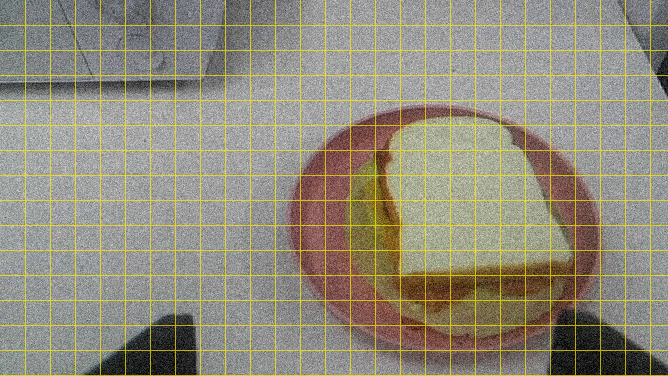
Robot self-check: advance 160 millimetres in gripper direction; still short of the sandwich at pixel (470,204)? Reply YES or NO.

YES.

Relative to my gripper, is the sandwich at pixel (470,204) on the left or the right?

right

